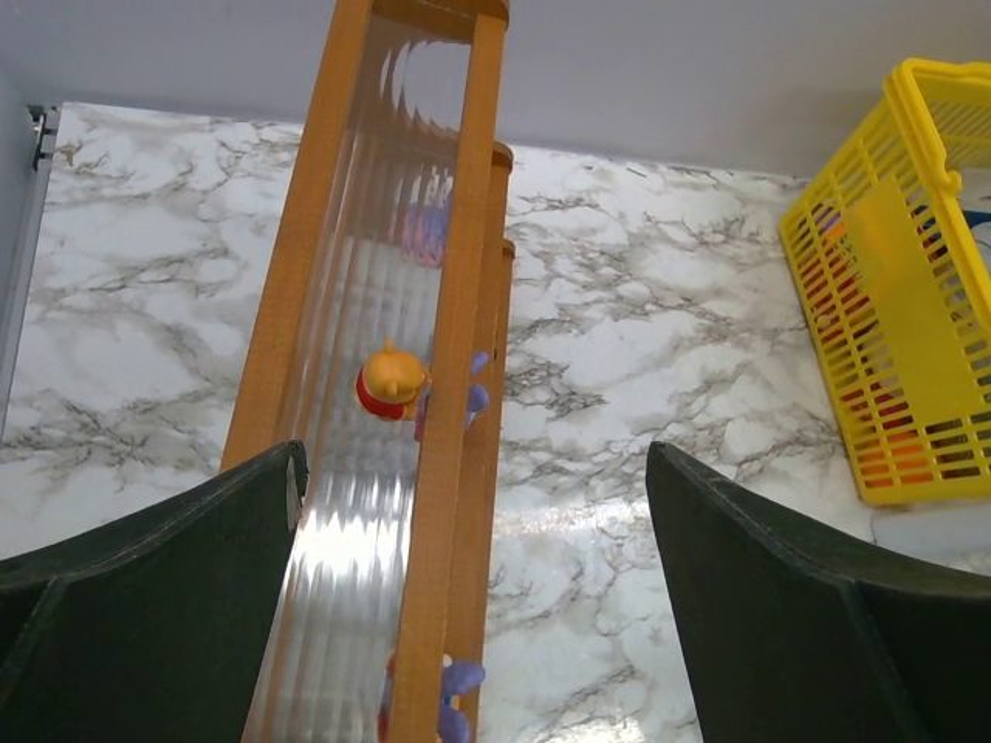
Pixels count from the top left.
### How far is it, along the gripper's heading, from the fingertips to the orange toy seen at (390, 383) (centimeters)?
7.6 centimeters.

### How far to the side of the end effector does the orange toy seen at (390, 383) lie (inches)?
Left 1.5 inches.

